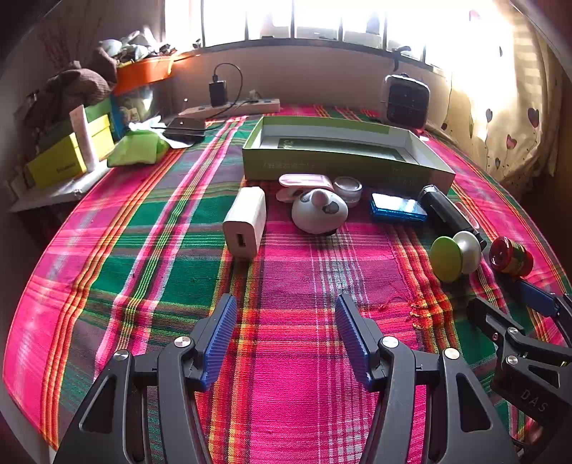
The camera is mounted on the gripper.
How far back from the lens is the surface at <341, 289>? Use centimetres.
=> Roughly 13.2 cm.
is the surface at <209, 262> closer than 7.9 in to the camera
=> yes
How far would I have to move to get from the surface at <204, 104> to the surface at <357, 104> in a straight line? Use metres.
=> 0.479 m or so.
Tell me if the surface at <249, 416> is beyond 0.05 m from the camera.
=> yes
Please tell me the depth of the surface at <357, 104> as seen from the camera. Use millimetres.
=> The camera is 551 mm from the surface at <357, 104>.
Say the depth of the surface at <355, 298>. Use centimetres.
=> About 12.8 cm.
